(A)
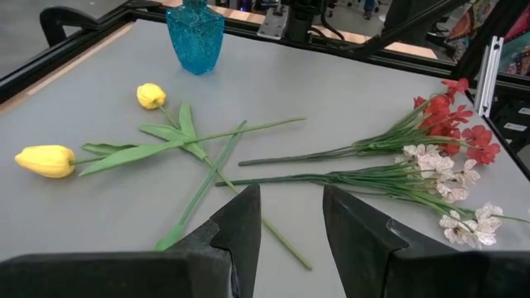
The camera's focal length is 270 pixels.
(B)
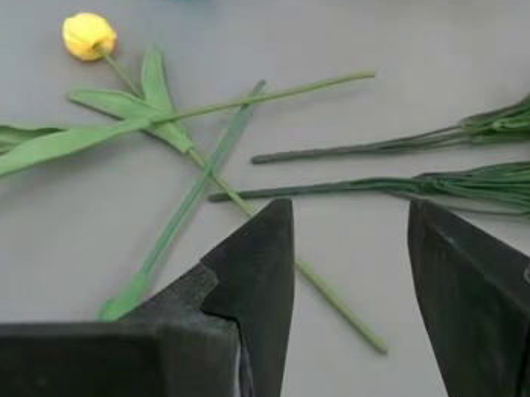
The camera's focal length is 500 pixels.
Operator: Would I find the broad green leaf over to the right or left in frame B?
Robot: left
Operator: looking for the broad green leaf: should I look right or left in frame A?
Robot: left
